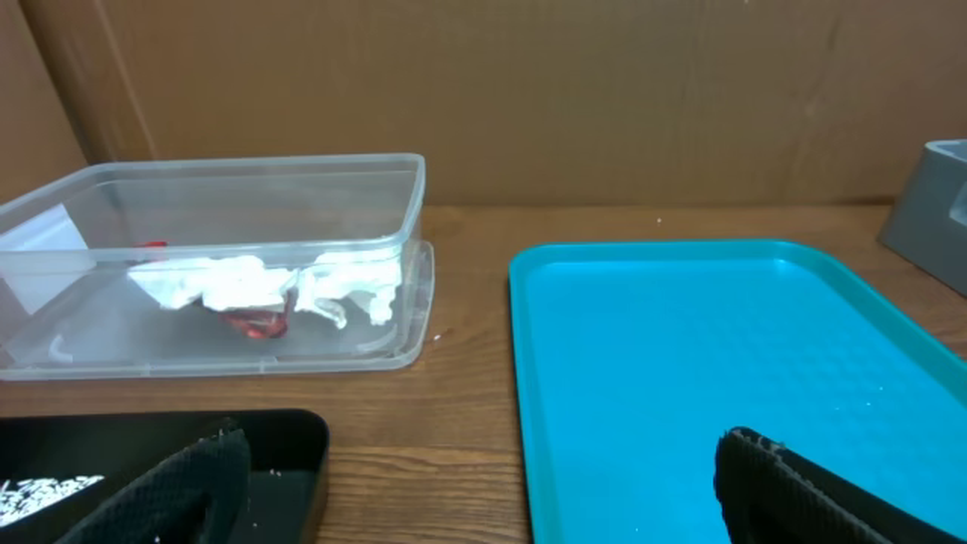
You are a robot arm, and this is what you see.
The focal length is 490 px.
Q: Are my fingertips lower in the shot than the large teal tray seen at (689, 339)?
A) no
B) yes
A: B
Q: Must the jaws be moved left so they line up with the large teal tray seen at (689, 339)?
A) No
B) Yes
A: A
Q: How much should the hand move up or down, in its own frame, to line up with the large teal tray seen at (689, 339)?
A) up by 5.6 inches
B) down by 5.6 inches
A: B
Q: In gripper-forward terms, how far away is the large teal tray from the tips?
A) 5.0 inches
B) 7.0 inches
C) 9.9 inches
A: C
